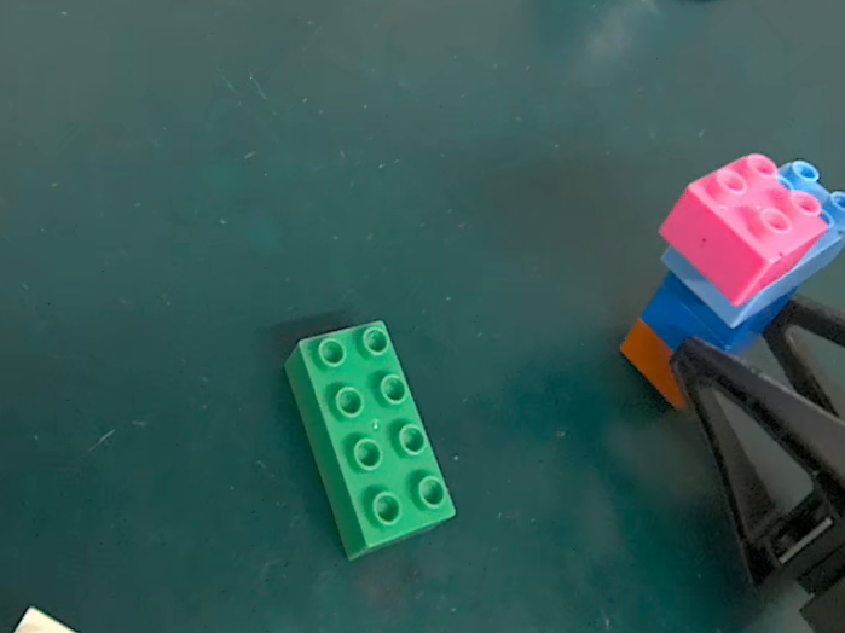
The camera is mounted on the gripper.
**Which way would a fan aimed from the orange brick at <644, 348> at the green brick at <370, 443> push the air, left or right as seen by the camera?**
left

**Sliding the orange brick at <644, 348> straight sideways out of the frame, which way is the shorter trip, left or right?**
right

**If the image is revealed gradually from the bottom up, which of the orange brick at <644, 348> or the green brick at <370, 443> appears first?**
the green brick

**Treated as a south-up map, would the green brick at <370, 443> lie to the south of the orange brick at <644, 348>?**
no

